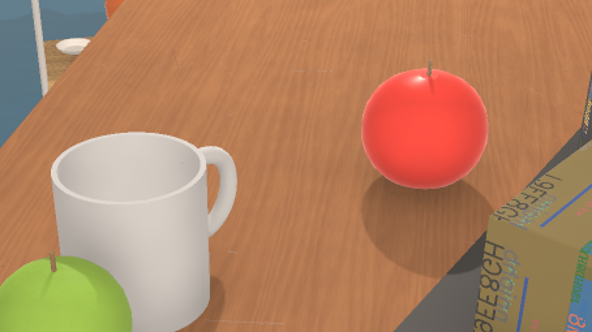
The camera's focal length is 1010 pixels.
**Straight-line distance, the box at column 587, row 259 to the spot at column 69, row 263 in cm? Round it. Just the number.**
24

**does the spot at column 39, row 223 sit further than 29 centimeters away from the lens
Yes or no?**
Yes

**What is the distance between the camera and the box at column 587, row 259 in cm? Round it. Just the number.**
46

